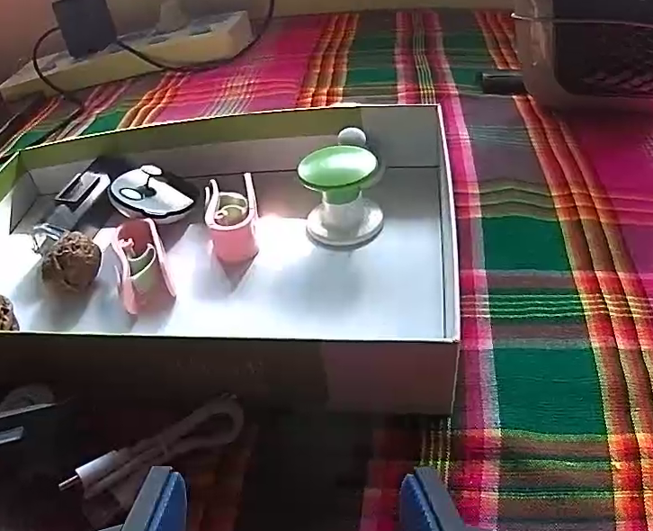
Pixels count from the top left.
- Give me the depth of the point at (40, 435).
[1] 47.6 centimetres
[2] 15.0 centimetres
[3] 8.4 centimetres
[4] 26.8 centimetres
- [2]
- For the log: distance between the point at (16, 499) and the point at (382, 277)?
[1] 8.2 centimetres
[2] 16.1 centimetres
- [2]
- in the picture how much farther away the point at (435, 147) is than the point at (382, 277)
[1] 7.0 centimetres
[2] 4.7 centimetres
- [2]
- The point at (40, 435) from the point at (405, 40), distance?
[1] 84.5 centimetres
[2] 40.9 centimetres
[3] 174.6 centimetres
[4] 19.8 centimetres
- [2]
